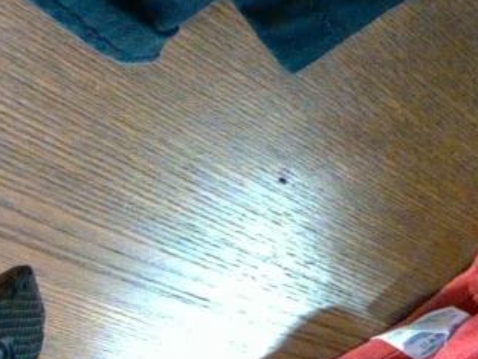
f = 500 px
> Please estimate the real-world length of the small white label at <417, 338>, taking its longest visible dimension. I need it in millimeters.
32 mm
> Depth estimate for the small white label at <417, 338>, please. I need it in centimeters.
20.4 cm
